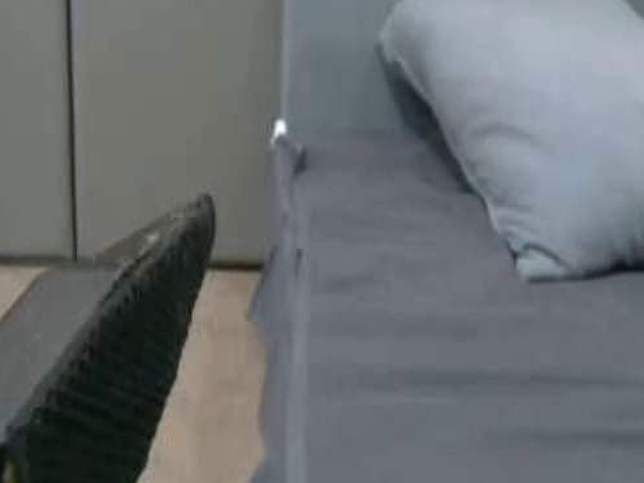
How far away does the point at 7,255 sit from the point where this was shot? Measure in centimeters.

139

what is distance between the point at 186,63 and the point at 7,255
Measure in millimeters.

456

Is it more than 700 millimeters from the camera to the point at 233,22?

Yep

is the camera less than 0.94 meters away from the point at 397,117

Nope

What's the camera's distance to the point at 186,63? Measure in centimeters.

132

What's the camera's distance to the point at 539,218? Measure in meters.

0.62

